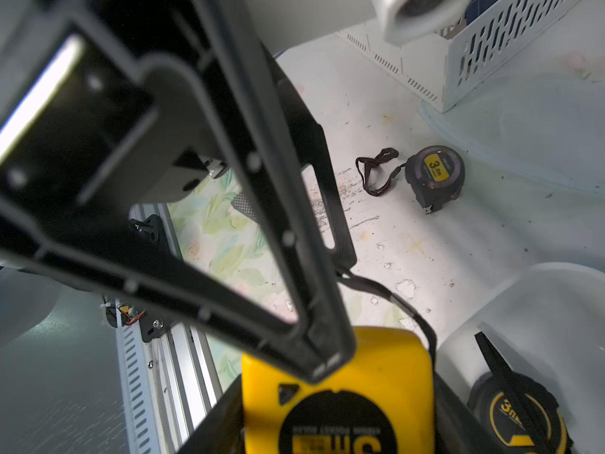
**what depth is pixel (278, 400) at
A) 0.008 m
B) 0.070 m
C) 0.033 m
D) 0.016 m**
B

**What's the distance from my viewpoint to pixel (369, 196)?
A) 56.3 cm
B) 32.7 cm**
B

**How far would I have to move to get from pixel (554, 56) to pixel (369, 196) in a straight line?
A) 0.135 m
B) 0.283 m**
B

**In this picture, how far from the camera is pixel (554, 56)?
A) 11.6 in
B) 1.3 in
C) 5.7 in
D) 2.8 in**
A

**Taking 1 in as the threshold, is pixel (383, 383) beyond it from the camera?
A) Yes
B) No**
A

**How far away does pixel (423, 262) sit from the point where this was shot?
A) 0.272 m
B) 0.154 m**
A

